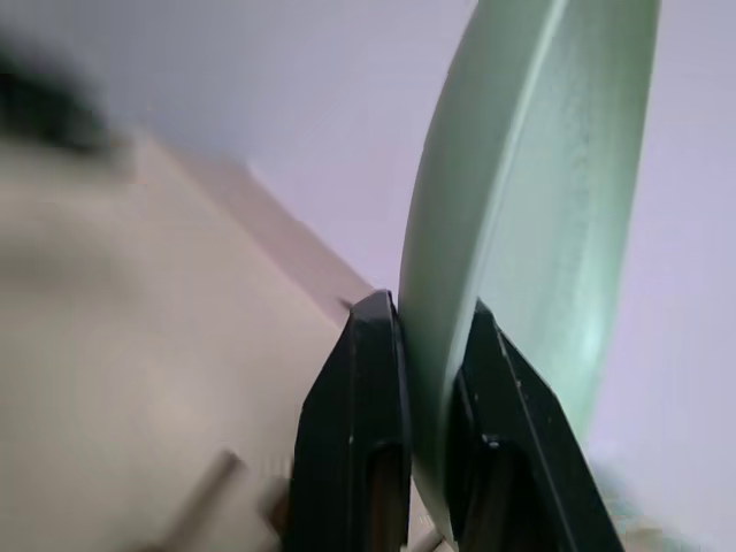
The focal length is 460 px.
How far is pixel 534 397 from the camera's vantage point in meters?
0.062

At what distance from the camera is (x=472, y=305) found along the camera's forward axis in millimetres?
64

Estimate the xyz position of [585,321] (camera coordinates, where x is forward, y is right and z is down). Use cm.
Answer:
(20.7, 10.3, 2.1)

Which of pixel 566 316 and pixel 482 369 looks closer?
pixel 482 369

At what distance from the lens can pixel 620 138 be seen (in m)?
0.180

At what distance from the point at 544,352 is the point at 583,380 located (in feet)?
0.124

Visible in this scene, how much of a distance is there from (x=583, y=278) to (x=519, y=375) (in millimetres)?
157

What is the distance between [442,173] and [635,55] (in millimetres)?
149

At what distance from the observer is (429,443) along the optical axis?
6.8 cm

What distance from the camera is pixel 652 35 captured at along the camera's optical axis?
0.166 meters

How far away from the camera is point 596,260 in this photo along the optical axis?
0.658ft

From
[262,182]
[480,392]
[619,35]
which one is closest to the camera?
[480,392]

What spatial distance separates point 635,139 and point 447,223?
16.2 centimetres

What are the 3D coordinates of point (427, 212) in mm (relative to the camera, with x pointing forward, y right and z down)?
(68, 10, -9)

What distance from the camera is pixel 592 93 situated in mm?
162

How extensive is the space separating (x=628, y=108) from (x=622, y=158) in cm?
2.0

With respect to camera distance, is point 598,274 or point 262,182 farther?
point 262,182

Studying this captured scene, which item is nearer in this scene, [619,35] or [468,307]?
[468,307]

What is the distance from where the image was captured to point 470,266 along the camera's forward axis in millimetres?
63

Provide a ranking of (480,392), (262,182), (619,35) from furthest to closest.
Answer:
(262,182) → (619,35) → (480,392)

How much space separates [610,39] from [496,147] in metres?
0.134

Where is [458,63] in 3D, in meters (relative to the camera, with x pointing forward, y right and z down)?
(0.071, 0.015, -0.033)

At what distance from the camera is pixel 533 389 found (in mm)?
63
